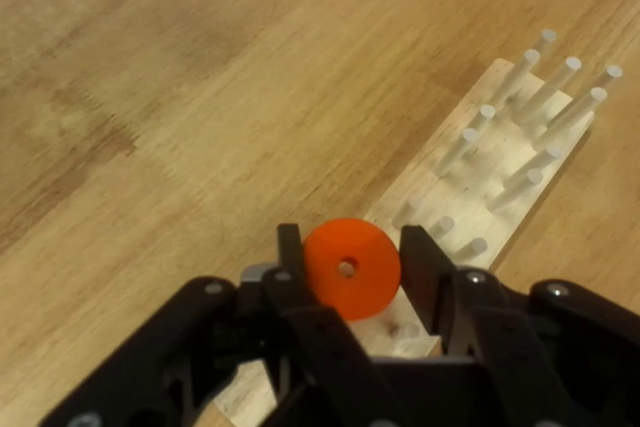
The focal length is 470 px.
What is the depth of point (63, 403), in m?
0.082
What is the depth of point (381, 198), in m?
0.211
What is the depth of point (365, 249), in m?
0.170
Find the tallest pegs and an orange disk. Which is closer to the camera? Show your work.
Tallest pegs: pixel (548, 93), depth ≈ 20.3 cm
Orange disk: pixel (349, 292), depth ≈ 16.6 cm
Comparison: 16.6 < 20.3
Closer to the camera: orange disk
